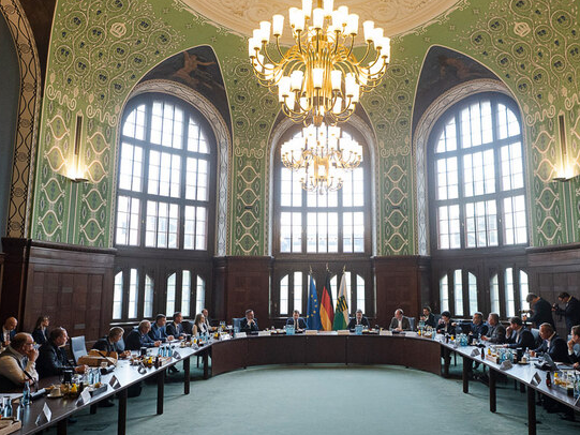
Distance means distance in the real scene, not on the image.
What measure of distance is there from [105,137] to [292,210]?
19.1 ft

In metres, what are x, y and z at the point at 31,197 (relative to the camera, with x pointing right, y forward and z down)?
(-4.93, 10.55, -0.40)

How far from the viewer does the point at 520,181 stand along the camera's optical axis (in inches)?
524

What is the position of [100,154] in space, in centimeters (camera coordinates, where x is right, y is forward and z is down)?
(-424, 1225, -144)

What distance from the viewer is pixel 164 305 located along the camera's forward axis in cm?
1451

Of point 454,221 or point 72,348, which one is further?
point 454,221

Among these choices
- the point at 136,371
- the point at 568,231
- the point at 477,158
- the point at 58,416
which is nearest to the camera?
the point at 58,416

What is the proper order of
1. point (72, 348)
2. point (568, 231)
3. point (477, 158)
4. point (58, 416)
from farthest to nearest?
point (477, 158) > point (568, 231) > point (72, 348) > point (58, 416)

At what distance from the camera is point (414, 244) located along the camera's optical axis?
1467 cm

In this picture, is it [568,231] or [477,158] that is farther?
[477,158]

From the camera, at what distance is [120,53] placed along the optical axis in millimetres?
11742

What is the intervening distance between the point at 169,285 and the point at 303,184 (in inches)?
255

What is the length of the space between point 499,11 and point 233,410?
9.17 m

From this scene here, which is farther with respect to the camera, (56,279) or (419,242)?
(419,242)

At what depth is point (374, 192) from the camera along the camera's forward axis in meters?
15.4

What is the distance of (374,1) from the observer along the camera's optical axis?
11.3 m

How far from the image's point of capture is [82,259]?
38.7 ft

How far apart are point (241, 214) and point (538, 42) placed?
8758 mm

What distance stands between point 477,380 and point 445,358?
0.82 metres

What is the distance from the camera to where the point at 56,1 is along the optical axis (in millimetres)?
9875

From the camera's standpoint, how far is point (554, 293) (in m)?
11.2

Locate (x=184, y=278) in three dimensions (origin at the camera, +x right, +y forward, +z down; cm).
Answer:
(-285, 1498, 164)

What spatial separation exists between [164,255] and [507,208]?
917 cm
